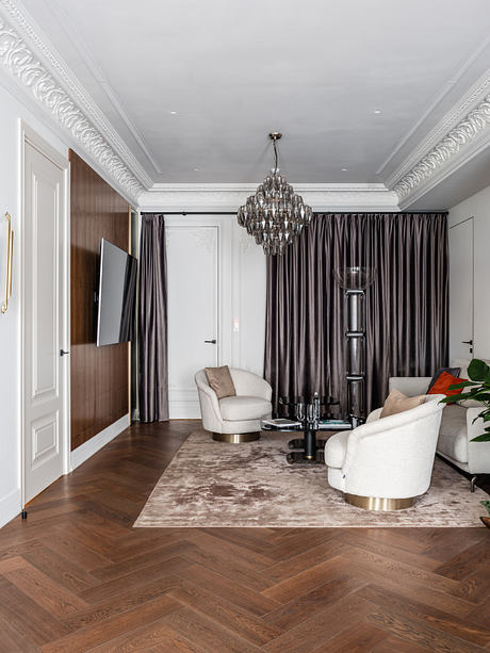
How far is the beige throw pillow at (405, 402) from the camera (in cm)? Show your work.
Edge pixels: (381, 410), (426, 397)
True span ≈ 32.3 cm
Span in the image = √((426 - 381)² + (410 - 397)²) = 47 px
Focal length ≈ 520 px
Depth = focal length × true span / span in the image = 520 × 32.3 / 47 = 357.4 cm
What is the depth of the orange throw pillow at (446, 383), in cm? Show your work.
Edge pixels: (434, 381), (460, 393)
True span ≈ 26.8 cm
Span in the image = √((460 - 434)² + (393 - 381)²) = 29 px
Depth = focal length × true span / span in the image = 520 × 26.8 / 29 = 480.6 cm
